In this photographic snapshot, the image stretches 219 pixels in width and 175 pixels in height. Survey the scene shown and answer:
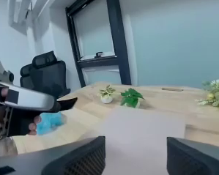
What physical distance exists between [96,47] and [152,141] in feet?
4.478

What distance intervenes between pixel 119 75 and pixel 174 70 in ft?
2.022

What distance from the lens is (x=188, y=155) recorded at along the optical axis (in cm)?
5.4

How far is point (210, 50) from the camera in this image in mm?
556

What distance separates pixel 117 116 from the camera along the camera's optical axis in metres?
0.324

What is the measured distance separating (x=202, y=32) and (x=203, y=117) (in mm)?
671

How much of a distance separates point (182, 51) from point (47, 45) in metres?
1.910

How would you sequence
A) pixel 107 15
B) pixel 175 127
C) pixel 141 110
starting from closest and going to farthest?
pixel 175 127 → pixel 141 110 → pixel 107 15

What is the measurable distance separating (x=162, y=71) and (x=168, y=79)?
95 mm

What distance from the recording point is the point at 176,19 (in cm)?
65.4

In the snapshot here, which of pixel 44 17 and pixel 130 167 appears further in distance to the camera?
pixel 44 17

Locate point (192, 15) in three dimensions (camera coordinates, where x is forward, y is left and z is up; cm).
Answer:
(55.6, -57.9, 53.2)

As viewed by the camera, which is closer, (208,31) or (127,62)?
(208,31)

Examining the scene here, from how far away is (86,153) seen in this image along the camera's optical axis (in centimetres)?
7.6

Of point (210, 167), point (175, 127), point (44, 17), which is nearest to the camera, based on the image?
point (210, 167)

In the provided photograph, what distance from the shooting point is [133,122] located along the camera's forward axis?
0.283 metres

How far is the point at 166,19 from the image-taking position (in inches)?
28.10

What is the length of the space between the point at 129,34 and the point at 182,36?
501 mm

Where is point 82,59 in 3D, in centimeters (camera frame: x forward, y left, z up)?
(165.2, 41.6, 41.5)

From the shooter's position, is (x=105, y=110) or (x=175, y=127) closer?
(x=175, y=127)

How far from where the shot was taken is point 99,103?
22.95 inches

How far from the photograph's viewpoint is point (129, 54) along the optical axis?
1078mm

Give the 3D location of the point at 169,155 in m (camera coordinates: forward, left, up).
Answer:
(0.080, -0.051, -0.062)
